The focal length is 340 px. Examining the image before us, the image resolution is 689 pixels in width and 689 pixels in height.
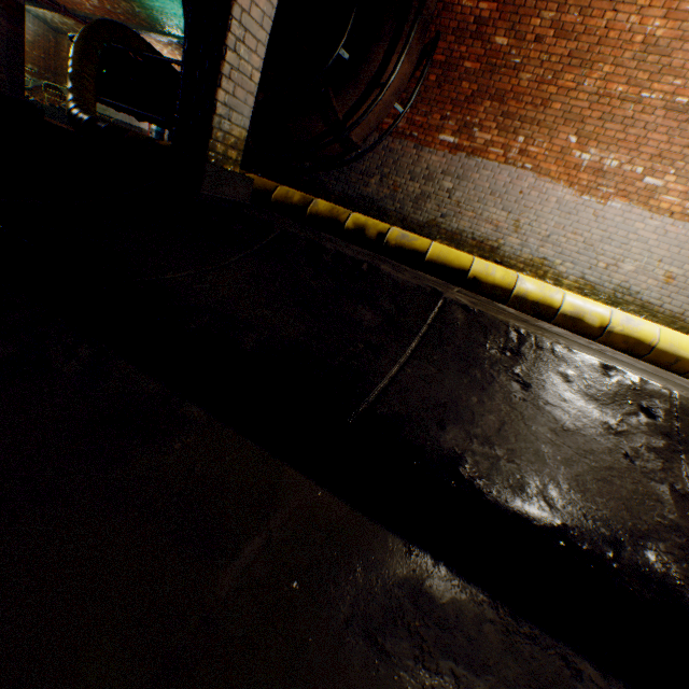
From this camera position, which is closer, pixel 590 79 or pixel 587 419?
pixel 587 419

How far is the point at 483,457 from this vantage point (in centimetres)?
124

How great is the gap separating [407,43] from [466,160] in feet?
7.08

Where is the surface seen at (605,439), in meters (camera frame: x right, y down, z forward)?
(1.17, 0.43, 1.54)

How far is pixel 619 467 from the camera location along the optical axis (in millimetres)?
1418

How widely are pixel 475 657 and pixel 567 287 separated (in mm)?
6904

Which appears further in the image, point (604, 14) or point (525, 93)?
point (525, 93)

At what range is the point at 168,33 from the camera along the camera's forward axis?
1416 cm

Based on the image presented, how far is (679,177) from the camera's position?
17.5ft

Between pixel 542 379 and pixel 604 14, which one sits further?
pixel 604 14

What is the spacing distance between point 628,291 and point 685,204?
1.46 m

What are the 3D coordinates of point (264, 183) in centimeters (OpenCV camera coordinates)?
(-96, -194, 414)

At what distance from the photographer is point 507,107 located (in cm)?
597

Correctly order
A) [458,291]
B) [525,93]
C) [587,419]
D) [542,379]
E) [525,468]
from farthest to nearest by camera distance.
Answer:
[525,93], [458,291], [542,379], [587,419], [525,468]

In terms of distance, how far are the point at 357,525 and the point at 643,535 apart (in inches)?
37.8

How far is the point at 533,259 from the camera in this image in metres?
6.39

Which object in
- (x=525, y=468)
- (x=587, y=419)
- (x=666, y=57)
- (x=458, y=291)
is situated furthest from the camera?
(x=666, y=57)

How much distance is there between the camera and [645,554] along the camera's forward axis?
105cm

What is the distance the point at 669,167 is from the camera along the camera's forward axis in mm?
5344

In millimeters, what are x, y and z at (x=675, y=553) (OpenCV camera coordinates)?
(1052, 665, 1095)

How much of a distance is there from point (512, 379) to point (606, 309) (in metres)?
2.60

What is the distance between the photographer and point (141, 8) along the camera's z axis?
13164 millimetres

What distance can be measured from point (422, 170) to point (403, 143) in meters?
0.67
